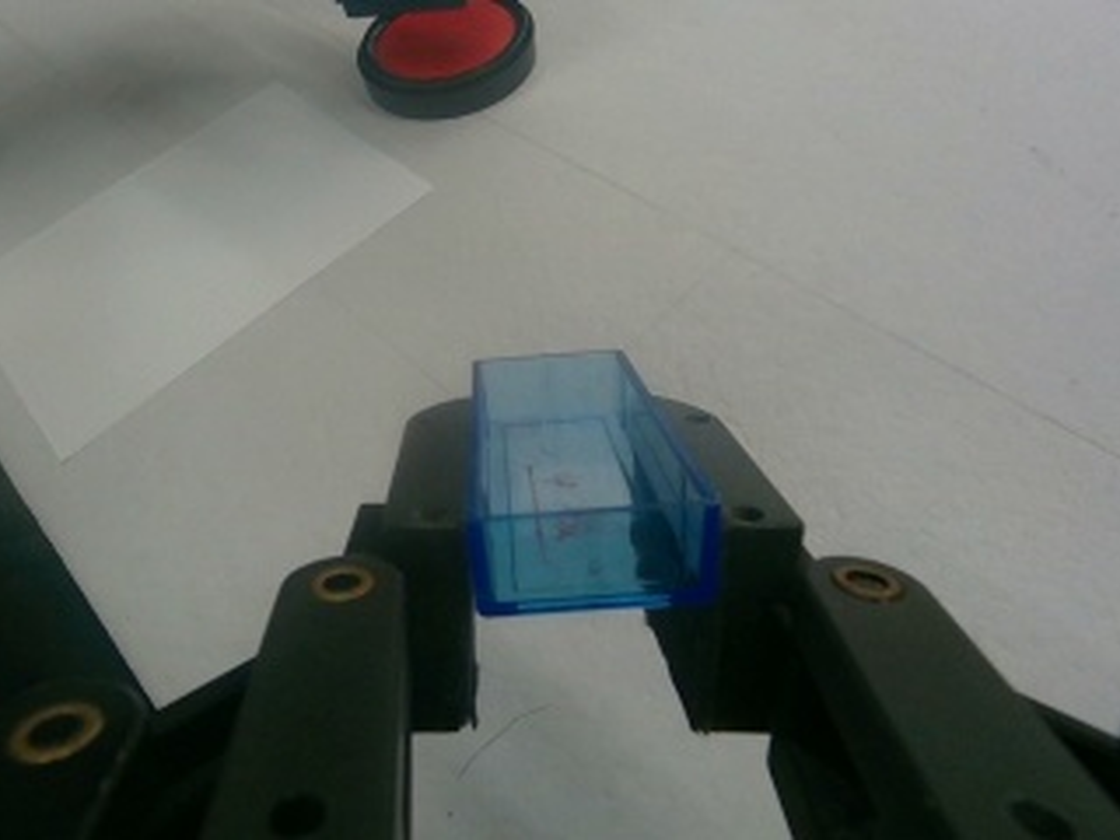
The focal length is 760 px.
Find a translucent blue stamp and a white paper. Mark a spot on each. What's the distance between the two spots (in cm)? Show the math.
Translucent blue stamp: pixel (596, 509), depth ≈ 7.5 cm
White paper: pixel (117, 299), depth ≈ 25.9 cm
Offset across the image ≈ 14.6 cm
Depth offset = 25.9 - 7.5 = 18.4 cm
Straight-line distance = √(offset across the image² + depth offset²) = √(14.6² + 18.4²) = 23.5 cm
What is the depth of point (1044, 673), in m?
0.154
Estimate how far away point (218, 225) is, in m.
0.271
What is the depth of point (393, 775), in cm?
5.0
